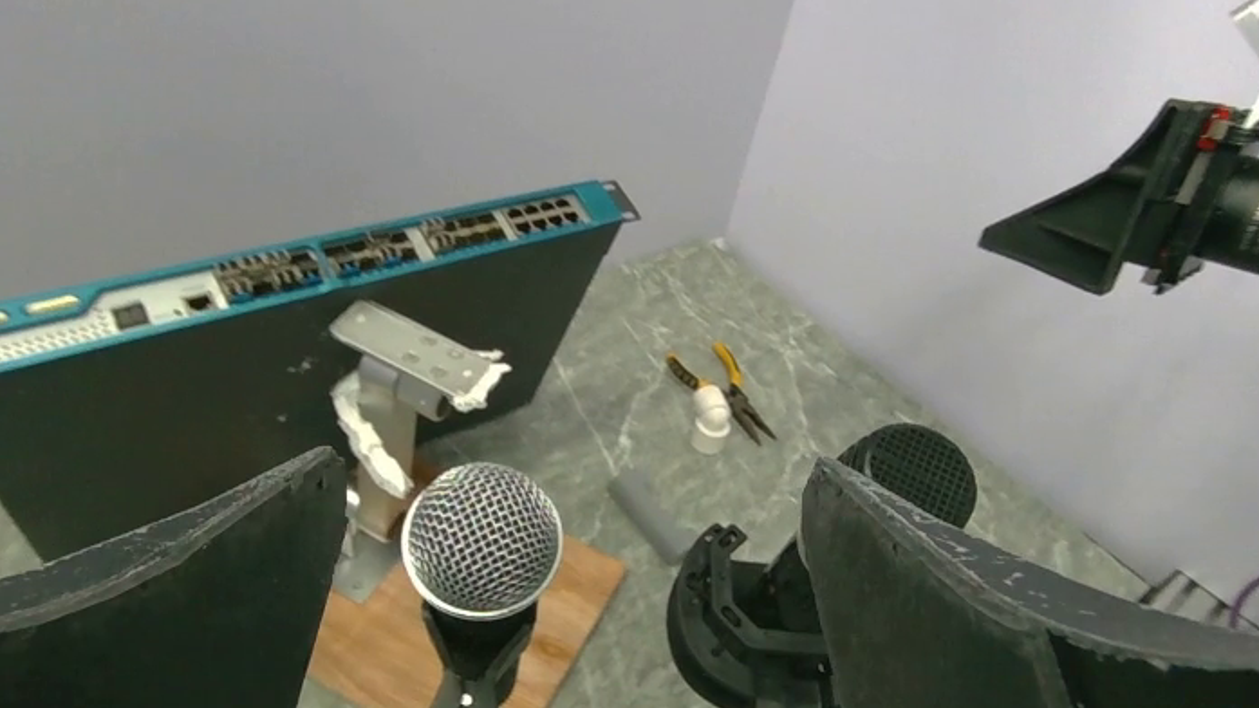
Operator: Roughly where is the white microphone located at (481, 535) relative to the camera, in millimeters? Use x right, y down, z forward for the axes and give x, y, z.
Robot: (-40, 51, 250)
